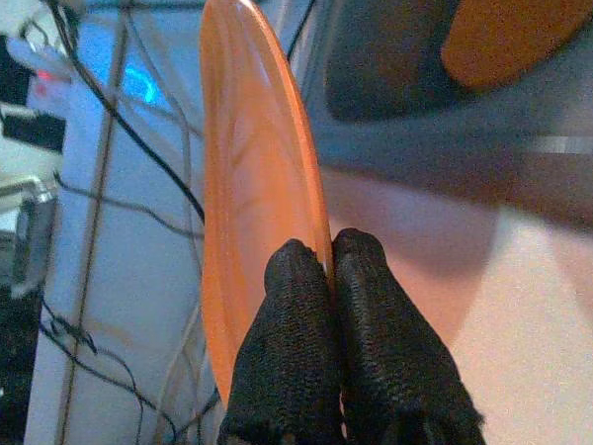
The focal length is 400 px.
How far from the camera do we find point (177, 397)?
544mm

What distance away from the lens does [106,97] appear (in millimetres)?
427

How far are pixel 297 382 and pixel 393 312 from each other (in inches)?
0.78

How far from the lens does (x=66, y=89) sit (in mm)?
466

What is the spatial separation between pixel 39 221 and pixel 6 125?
153 millimetres

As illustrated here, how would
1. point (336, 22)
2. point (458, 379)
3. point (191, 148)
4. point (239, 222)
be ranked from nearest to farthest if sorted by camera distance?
point (458, 379) < point (239, 222) < point (336, 22) < point (191, 148)

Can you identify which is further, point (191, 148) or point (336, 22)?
point (191, 148)

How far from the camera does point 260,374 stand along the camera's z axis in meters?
0.06

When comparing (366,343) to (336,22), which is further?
(336,22)

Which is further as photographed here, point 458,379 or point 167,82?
point 167,82

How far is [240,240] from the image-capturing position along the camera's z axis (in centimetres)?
22.4

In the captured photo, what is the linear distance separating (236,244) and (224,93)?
8.4 cm

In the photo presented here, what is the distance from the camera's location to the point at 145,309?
0.50 metres

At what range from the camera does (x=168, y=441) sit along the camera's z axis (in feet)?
1.80

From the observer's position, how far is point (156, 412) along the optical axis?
1.786 feet

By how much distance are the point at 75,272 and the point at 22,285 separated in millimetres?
56

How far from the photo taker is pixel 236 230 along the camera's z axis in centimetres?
23.1

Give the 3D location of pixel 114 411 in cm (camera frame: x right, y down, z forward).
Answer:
(-24.7, 25.7, 53.2)

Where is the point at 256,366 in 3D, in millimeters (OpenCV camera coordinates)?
(-6, 23, 62)

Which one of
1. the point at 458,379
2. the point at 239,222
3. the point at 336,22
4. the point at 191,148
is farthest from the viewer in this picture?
the point at 191,148

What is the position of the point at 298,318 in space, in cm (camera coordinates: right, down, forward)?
(0.0, 1.6, 6.7)

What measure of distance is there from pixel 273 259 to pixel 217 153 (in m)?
0.17

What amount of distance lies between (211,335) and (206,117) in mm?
148
